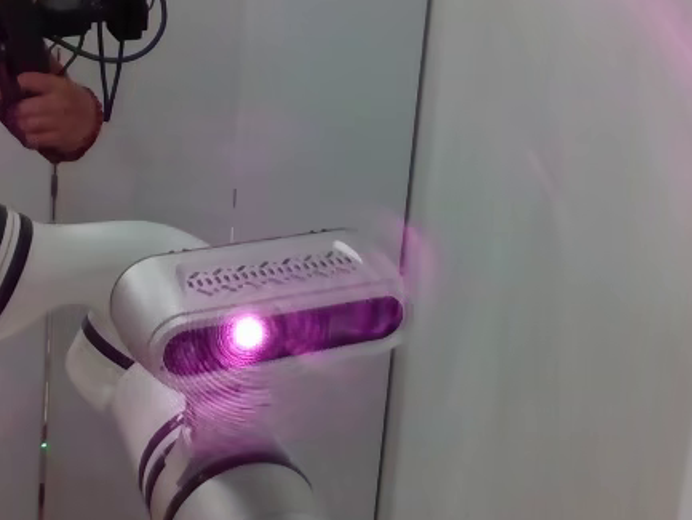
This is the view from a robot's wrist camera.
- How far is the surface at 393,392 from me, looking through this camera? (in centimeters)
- 212.8 cm
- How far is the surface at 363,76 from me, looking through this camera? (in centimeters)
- 209.2 cm
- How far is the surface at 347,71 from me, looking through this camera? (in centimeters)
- 209.0 cm
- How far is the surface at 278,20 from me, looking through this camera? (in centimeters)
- 206.4 cm
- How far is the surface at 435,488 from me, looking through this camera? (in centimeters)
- 180.9 cm
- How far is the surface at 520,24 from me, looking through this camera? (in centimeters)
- 156.8 cm
